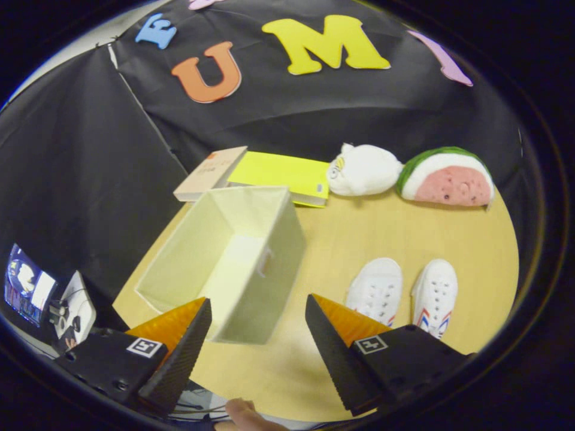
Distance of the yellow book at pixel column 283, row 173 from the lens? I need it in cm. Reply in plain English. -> 50.4cm or so.
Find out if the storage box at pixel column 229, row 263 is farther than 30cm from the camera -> yes
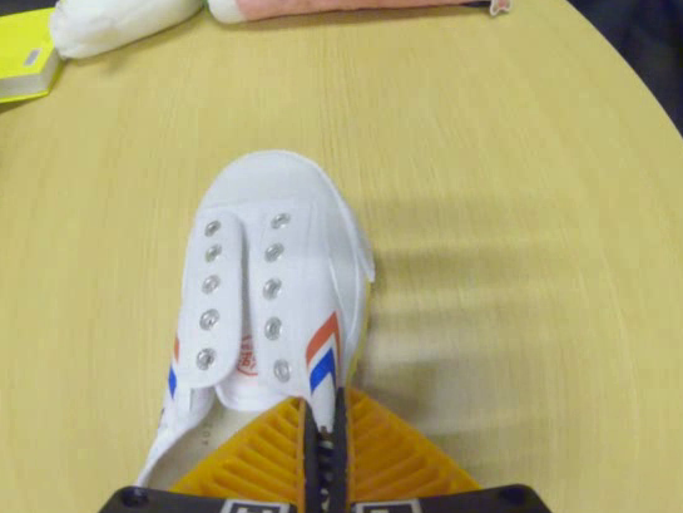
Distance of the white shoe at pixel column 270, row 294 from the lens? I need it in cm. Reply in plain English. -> 15.1cm or so.
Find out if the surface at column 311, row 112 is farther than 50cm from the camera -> no
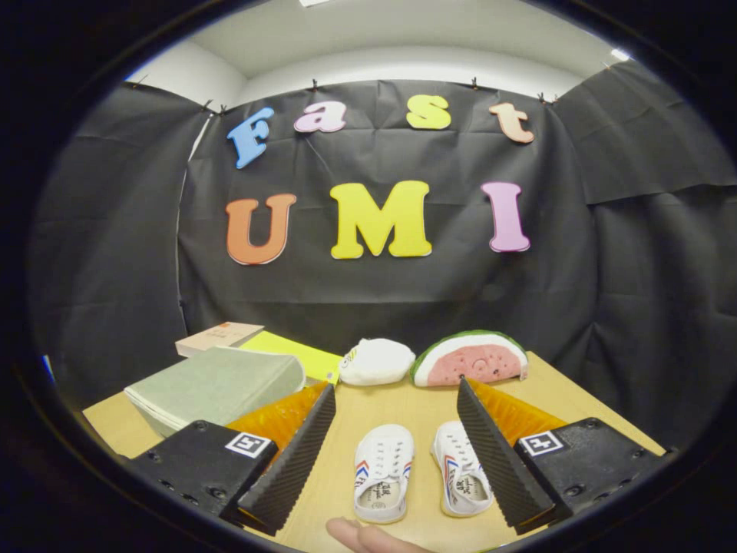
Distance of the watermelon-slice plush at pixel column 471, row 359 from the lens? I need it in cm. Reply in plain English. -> 46.4cm or so.
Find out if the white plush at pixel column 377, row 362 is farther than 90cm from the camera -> no
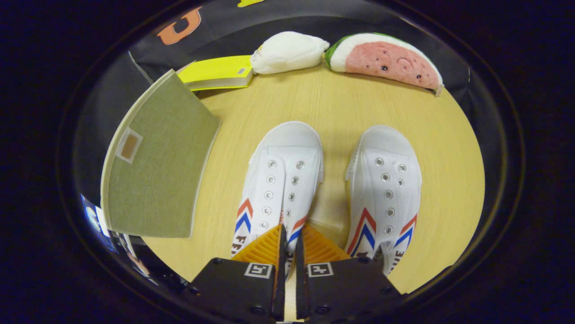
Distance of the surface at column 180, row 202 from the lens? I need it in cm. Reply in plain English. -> 17.0cm or so.
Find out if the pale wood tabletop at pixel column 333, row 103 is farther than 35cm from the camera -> no
